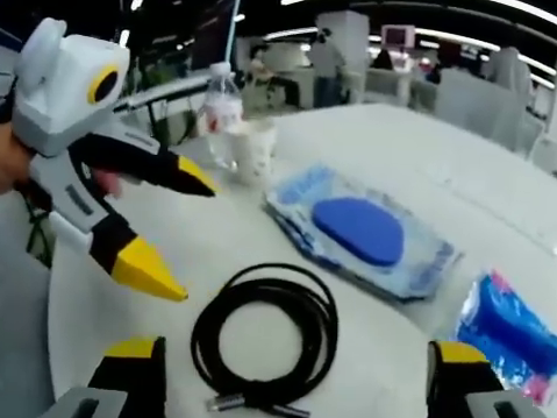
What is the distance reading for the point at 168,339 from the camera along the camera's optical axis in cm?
16.2

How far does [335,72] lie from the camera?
3193 millimetres

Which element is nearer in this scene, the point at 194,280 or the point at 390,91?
the point at 194,280

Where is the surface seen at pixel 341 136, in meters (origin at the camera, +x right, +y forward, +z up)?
(0.138, 0.526, 0.164)

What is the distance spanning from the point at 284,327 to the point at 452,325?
0.143m

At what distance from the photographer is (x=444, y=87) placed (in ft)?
2.876

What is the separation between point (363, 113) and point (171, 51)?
5190 mm

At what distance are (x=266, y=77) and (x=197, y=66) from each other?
3861 mm

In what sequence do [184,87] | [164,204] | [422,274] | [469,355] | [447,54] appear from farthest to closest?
[447,54] > [184,87] > [164,204] > [422,274] > [469,355]

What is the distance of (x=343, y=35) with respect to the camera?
12.556 feet

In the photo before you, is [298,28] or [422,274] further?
[298,28]

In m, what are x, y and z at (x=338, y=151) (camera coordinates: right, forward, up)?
(0.113, 0.452, 0.110)

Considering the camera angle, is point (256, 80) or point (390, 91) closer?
point (390, 91)

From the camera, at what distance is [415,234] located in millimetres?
232

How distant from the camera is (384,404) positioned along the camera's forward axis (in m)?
0.112

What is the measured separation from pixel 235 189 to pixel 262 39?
5594 millimetres

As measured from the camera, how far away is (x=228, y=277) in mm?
216

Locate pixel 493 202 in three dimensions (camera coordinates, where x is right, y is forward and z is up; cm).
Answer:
(35.9, 29.8, 2.3)

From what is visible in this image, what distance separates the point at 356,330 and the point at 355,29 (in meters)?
5.352

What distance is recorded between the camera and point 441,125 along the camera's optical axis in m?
0.702

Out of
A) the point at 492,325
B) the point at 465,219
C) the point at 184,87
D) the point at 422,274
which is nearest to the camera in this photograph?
the point at 492,325

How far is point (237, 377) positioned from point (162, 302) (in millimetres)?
104

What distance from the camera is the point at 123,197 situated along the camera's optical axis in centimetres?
36.7
